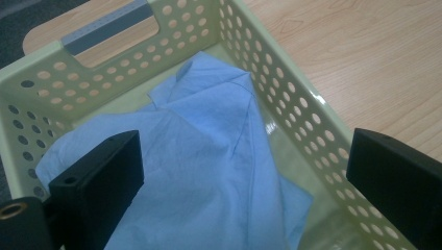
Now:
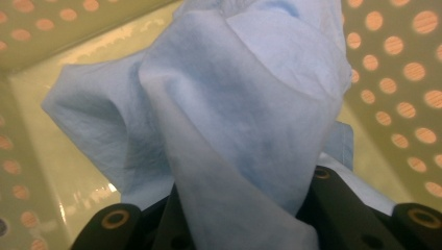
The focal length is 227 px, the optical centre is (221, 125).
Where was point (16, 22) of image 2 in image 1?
[79, 94]
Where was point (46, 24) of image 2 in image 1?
[94, 92]
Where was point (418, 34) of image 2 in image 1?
[291, 92]
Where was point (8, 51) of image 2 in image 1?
[73, 109]
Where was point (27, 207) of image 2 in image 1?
hidden
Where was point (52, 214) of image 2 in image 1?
hidden
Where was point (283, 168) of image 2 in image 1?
[214, 166]
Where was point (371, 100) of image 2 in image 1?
[289, 125]
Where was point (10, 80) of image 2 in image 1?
[73, 125]
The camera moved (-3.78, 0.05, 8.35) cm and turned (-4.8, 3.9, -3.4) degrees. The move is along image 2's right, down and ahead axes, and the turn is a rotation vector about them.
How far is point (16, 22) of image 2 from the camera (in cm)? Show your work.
In image 1: (79, 94)
Lens distortion: small
Corrected for the turn = (79, 94) rotated by (4.8, -3.9, 3.4) degrees = (57, 63)
Parallax in x = 57 - 16 = 41 px
Pixels from centre = 57 - 221 = -164 px
Depth = (focal length * move right - pixels from centre * move ahead) / parallax = (227 * (-3.78) - (-164) * 8.35) / 41 = (-858.06 - (-1369.4)) / 41 = 511.34 / 41 = 12.5 cm
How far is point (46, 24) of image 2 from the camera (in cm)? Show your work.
In image 1: (94, 92)
Lens distortion: small
Corrected for the turn = (94, 92) rotated by (4.8, -3.9, 3.4) degrees = (73, 62)
Parallax in y = 62 - 24 = 38 px
Pixels from centre = 62 - 125 = -63 px
Depth = (focal length * move down - pixels from centre * move ahead) / parallax = (227 * 0.05 - (-63) * 8.35) / 38 = (11.35 - (-526.05)) / 38 = 537.4 / 38 = 14.1 cm
